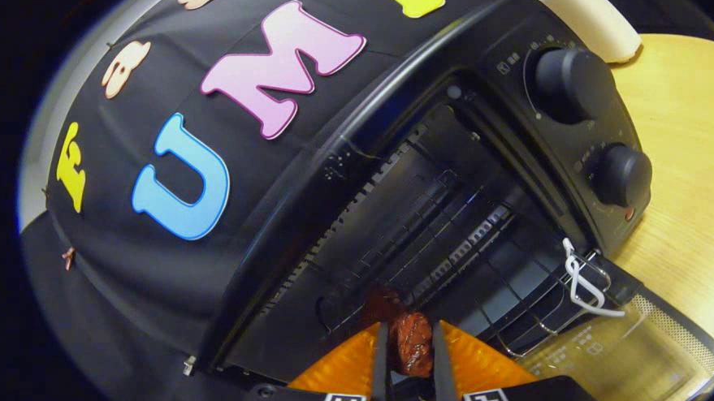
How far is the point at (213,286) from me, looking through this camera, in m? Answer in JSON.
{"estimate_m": 0.635}
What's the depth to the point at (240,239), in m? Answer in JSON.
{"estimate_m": 0.639}
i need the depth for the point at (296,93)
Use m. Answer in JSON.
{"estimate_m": 0.576}
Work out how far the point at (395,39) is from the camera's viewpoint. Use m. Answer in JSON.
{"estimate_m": 0.545}
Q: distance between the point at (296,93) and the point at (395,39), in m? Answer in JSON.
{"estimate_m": 0.288}
